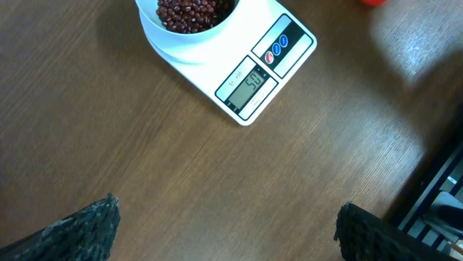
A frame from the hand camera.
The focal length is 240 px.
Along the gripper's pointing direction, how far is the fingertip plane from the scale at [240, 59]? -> 0.242 metres.
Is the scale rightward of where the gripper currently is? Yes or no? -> Yes.
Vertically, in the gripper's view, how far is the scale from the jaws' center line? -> Up 0.022 metres.
